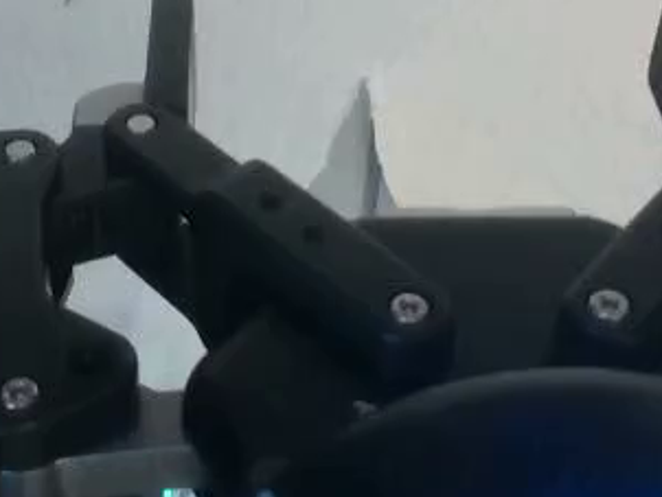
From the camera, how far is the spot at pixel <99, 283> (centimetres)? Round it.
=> 81
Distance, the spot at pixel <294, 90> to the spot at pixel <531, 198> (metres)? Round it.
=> 0.15
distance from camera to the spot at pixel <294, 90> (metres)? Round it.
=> 0.70
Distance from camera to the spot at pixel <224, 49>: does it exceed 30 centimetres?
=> yes
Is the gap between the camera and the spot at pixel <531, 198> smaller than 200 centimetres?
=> yes
